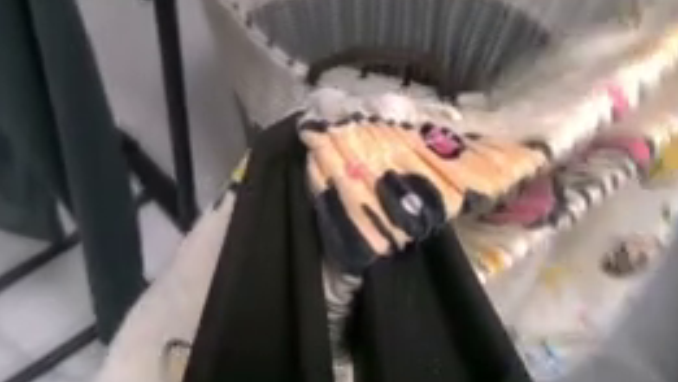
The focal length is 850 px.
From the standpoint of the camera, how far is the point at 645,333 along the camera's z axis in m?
1.191

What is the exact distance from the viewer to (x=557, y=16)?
1.013 meters

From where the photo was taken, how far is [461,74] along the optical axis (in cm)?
116.6

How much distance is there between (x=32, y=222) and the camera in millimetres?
871

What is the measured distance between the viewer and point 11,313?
43.58 inches

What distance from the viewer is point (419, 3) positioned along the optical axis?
109.9cm

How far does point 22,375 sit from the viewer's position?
1.056 m

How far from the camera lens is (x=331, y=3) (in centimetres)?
109.1

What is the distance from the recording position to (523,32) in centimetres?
106.8

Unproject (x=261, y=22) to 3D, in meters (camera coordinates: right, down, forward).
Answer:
(-0.103, -0.217, 1.080)
